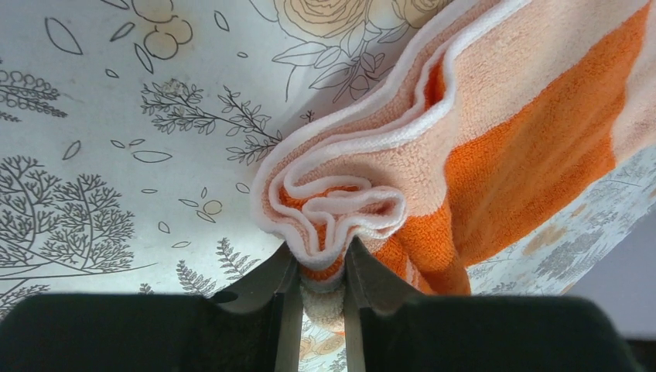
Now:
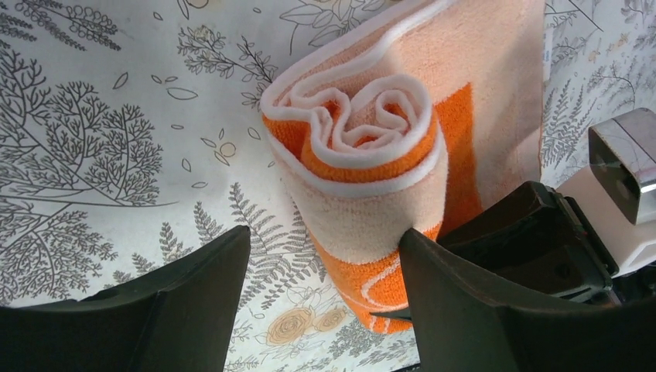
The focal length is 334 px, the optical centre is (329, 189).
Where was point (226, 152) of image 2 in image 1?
[210, 210]
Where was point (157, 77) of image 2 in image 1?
[118, 141]
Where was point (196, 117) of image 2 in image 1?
[171, 179]
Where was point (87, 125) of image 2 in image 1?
[36, 201]
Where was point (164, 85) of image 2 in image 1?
[128, 149]
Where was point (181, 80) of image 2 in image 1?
[149, 142]
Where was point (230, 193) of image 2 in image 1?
[218, 248]
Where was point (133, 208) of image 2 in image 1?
[104, 274]
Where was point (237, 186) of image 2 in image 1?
[226, 241]
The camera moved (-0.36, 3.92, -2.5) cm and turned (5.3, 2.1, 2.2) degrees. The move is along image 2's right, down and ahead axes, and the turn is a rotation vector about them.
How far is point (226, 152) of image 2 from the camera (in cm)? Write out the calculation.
Same point in image 1: (210, 210)
Lens distortion: small
Without the rotation = (210, 210) rotated by (-5.3, -2.1, -2.2) degrees = (196, 247)
Shift in y = 247 − 152 = 95 px
Pixels from centre = 247 − 189 = 58 px
Depth = (focal length × move down − pixels from centre × move ahead) ÷ shift = (334 × 3.92 − 58 × (-2.5)) ÷ 95 = (1309.28 − (-145)) ÷ 95 = 1454.28 ÷ 95 = 15.3 cm
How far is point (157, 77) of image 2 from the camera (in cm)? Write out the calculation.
Same point in image 1: (118, 141)
Lens distortion: small
Without the rotation = (118, 141) rotated by (-5.3, -2.1, -2.2) degrees = (101, 180)
Shift in y = 180 − 77 = 103 px
Pixels from centre = 180 − 189 = -9 px
Depth = (focal length × move down − pixels from centre × move ahead) ÷ shift = (334 × 3.92 − (-9) × (-2.5)) ÷ 103 = (1309.28 − 22.5) ÷ 103 = 1286.78 ÷ 103 = 12.5 cm
